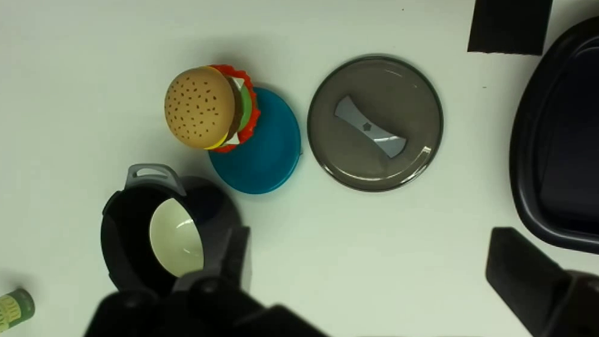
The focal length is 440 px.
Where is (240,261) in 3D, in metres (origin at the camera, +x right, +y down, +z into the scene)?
(-0.018, 0.027, 0.129)

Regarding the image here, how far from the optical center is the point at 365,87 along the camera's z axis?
37.8 centimetres

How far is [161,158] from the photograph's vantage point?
1.526 ft

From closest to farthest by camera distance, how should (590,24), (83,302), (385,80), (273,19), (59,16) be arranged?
(590,24), (385,80), (273,19), (59,16), (83,302)

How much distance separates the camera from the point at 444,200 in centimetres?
36.9

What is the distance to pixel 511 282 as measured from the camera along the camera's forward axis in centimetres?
14.4

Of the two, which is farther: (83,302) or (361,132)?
(83,302)

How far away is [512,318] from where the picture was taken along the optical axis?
1.185ft

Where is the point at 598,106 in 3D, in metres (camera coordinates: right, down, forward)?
(0.209, -0.043, 0.320)

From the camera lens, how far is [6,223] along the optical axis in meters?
0.569

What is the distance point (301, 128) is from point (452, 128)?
129 millimetres

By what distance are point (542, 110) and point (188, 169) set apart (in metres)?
0.319

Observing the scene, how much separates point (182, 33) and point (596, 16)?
0.341 m

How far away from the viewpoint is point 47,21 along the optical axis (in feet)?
1.614

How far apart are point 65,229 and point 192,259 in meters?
0.203

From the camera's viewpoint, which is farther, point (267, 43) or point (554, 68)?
point (267, 43)

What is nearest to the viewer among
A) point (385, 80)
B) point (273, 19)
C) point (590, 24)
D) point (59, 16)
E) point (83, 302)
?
point (590, 24)

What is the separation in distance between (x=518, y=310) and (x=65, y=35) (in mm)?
516

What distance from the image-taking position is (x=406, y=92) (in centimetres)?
36.7

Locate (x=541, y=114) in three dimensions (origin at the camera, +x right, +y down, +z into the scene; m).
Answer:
(0.166, -0.037, 0.311)

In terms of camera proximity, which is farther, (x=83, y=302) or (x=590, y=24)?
(x=83, y=302)

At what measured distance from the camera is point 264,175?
41.6 centimetres

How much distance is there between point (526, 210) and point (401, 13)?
17.9cm
